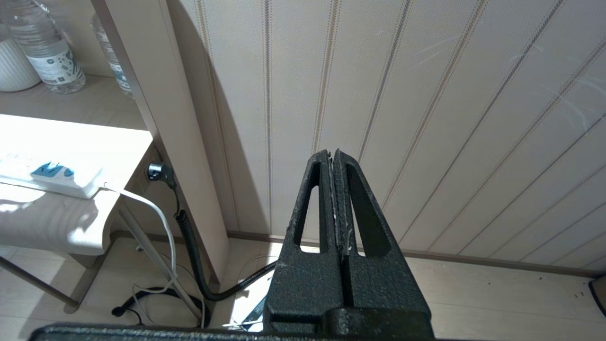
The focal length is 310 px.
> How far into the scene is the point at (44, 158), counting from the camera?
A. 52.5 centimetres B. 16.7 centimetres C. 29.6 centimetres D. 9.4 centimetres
A
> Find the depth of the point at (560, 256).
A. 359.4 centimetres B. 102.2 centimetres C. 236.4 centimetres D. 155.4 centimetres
B
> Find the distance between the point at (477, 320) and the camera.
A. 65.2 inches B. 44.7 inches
B
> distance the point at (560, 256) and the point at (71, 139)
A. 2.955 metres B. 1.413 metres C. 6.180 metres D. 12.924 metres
B
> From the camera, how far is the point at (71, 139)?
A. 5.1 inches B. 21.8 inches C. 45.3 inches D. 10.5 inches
B
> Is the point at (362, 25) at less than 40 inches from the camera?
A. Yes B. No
A
